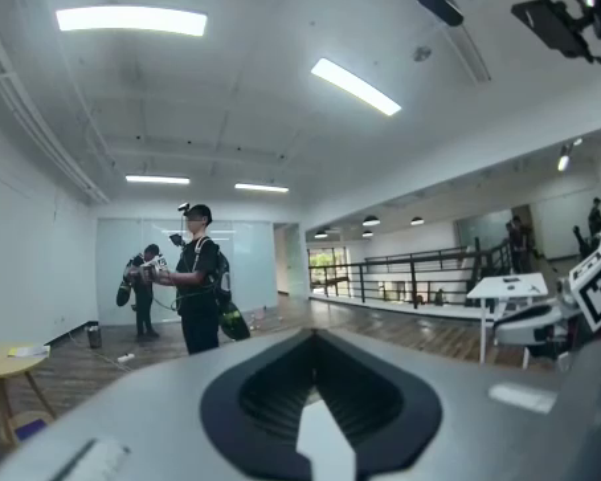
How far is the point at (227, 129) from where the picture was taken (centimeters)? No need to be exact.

315 centimeters or so.

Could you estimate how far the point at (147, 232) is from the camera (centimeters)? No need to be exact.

Estimated at 367 centimeters.

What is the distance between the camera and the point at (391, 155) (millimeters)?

It's 3205 millimeters away.

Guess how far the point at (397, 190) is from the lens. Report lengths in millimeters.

The point at (397, 190) sits about 3131 millimeters away.

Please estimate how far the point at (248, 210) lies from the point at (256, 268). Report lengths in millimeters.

Estimated: 1428 millimeters.

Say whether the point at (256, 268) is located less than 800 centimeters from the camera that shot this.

yes

